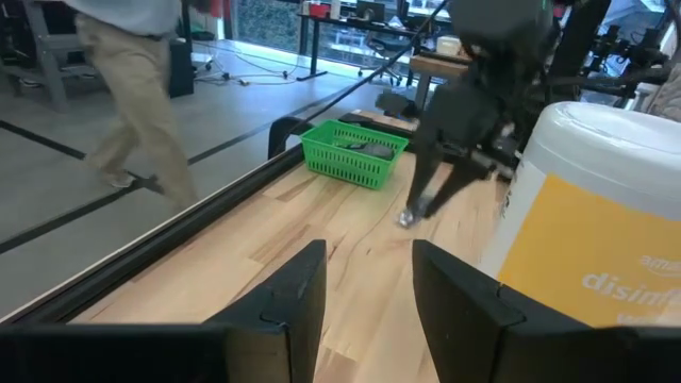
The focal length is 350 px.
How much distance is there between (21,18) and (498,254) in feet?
12.842

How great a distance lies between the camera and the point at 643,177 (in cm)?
15.3

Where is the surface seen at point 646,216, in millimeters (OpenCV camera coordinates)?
(141, 10, 158)

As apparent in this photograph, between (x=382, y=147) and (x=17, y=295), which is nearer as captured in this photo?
(x=382, y=147)

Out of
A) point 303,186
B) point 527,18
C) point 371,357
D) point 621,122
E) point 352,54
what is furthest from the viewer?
point 352,54

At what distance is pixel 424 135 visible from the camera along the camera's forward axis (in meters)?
0.329

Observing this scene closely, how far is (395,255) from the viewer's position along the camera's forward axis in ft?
1.323

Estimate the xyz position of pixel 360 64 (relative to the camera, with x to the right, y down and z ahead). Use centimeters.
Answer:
(23.8, -178.1, 469.6)

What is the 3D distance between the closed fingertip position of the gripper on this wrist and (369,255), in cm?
29.3

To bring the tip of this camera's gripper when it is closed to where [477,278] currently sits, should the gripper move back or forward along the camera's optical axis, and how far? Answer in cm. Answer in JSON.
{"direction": "back", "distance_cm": 3.2}

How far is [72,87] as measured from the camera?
330.3 cm

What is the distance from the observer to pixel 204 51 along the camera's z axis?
4562 mm

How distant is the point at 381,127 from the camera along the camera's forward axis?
2.414 feet

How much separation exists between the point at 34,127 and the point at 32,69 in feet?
2.752

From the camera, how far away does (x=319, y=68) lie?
4860 millimetres

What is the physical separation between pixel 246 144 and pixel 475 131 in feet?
8.601

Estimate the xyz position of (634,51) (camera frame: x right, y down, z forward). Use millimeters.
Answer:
(1332, -654, 1555)

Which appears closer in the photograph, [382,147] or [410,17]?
[382,147]

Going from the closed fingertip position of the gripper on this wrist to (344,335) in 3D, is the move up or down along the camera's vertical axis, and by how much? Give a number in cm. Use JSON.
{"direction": "down", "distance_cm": 10.4}

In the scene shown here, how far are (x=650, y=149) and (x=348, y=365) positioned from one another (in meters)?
0.241

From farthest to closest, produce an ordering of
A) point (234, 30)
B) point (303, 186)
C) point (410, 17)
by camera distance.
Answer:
1. point (234, 30)
2. point (410, 17)
3. point (303, 186)

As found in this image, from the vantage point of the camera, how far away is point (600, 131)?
0.552 feet

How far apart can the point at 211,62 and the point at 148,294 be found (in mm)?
4835

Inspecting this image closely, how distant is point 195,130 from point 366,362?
290.7cm

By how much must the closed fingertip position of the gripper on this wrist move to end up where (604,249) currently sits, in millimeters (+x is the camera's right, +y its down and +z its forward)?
(122, 8, 62)

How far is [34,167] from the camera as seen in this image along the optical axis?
6.777 ft
